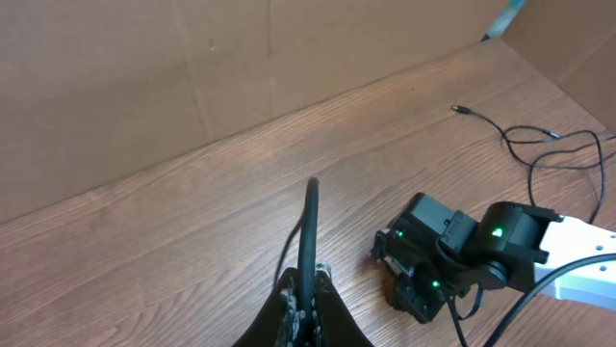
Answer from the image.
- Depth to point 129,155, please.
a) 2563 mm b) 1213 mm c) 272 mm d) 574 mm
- d
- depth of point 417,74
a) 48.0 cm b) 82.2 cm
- b
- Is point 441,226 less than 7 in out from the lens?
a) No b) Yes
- a
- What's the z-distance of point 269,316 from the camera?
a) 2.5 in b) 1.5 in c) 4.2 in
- a
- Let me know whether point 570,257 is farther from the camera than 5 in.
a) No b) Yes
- b
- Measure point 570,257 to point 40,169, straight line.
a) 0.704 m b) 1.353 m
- a
